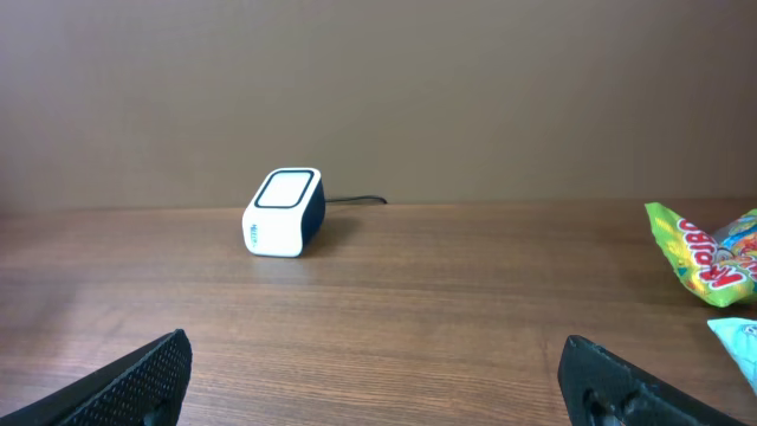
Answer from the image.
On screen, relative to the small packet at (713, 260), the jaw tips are lower.
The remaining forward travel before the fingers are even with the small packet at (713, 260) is 9.3 inches.
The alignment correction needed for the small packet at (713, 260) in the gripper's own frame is 12.5 inches right and 4.7 inches down.
